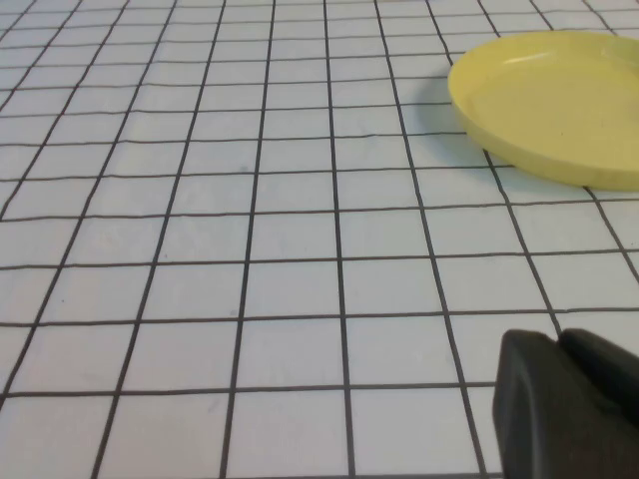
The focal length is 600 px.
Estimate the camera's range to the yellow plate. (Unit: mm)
418

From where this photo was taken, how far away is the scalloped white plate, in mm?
no scalloped white plate in view

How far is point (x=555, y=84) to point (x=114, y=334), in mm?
350

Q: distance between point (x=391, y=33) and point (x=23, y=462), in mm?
434

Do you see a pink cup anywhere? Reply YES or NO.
NO

